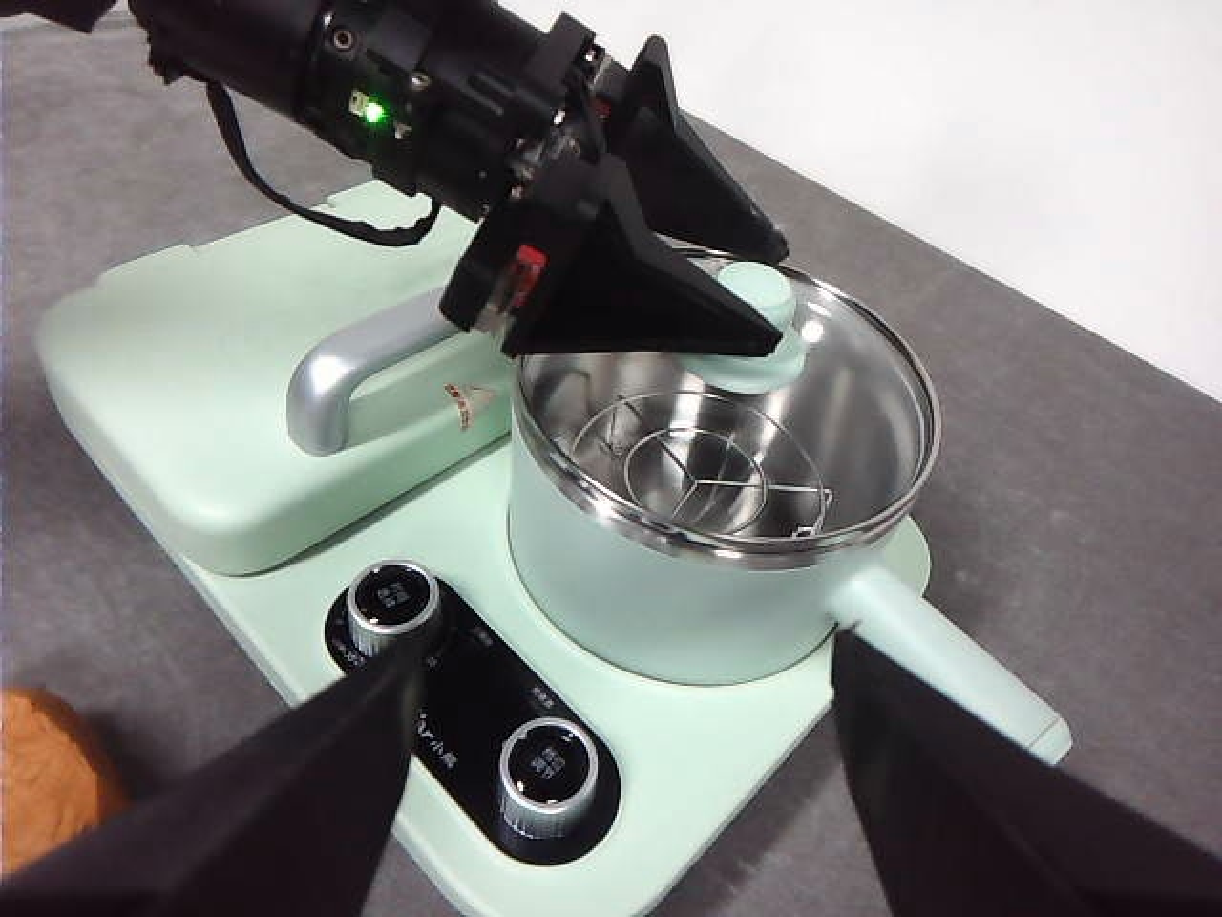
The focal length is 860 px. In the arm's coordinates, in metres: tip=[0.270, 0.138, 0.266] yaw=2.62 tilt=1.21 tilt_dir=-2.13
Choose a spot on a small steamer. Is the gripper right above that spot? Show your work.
Small steamer: at (705, 575)
Where the gripper would land: below the picture
Gap right in the picture ~ 0.039 m
Gap up in the picture ~ 0.111 m
Picture right, in the arm's axes = (cos(yaw), sin(yaw)) = (cos(2.62), sin(2.62)) = (-0.867, 0.498)
Picture up, in the arm's axes = (-sin(yaw), cos(yaw)) = (-0.498, -0.867)
Move = gap right * picture right + gap up * picture up = 0.039 * (-0.867, 0.498) + 0.111 * (-0.498, -0.867) = (-0.089, -0.077) m
Goal = tip + move = (0.270, 0.138) + (-0.089, -0.077) = (0.181, 0.061) m
Distance to move = sqrt((-0.089)**2 + (-0.077)**2) = 0.118 m
Lined up (within 0.02 m)? 0.118 >= 0.02, so no
